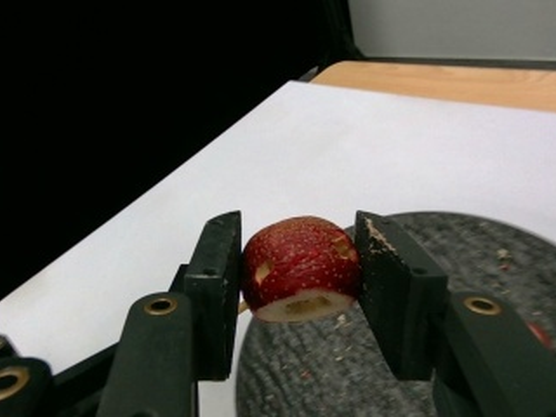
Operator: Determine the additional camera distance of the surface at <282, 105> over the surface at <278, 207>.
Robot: Approximately 150mm.
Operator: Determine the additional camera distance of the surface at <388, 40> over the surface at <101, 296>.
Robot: Approximately 959mm.
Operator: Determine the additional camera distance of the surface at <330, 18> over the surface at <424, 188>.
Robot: Approximately 929mm.
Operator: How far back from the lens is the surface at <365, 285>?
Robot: Approximately 90mm.
